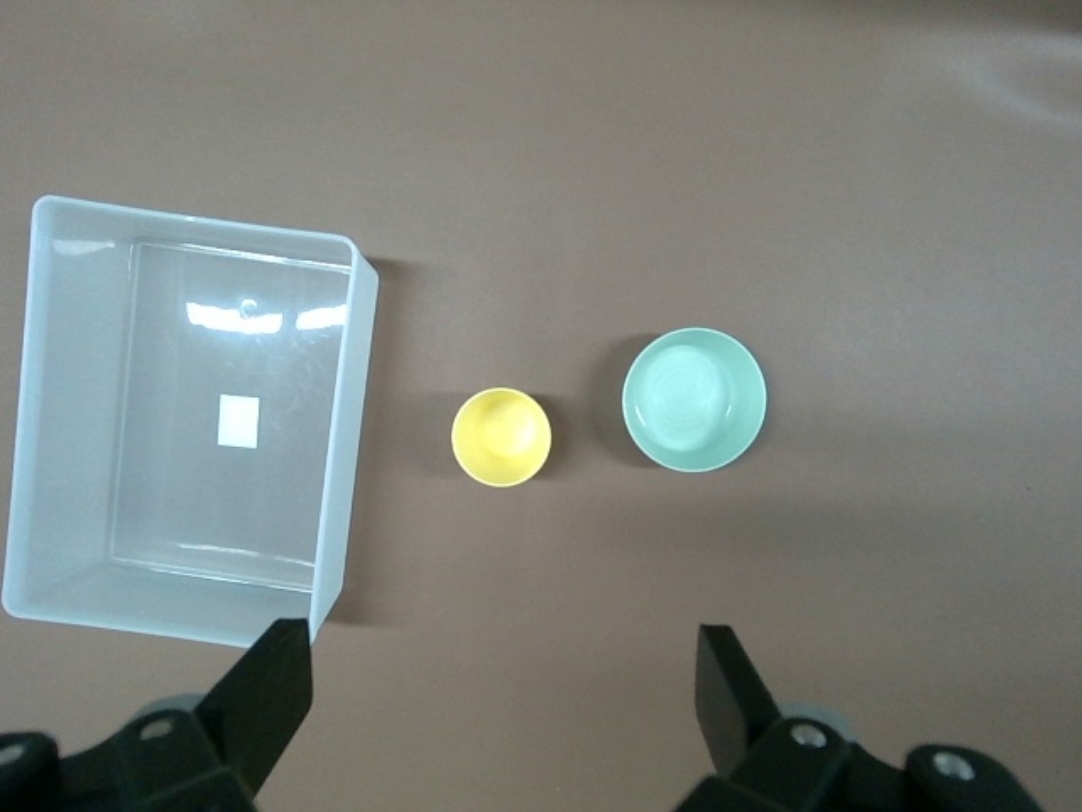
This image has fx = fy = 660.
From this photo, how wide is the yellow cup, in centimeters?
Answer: Roughly 8.5 cm
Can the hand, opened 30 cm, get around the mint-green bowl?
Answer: Yes
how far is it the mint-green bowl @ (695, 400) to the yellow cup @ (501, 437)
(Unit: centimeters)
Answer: Roughly 17.7 cm
